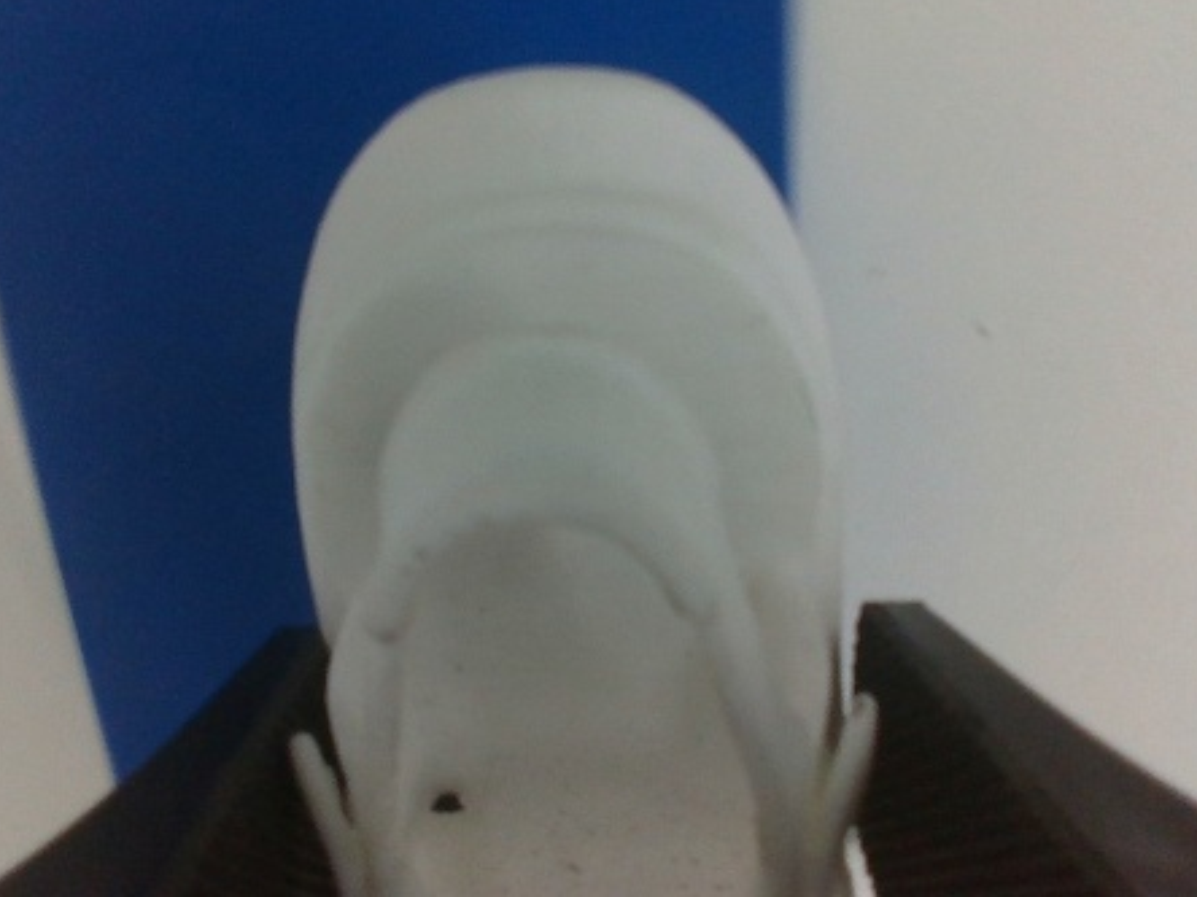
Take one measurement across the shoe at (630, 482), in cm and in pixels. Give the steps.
Actual size ≈ 6.8 cm
Edges: (297, 482), (834, 482)
Size in the image = 834 - 297 = 537 px
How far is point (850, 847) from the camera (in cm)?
11.8
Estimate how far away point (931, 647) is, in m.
0.10
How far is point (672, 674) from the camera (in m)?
0.11
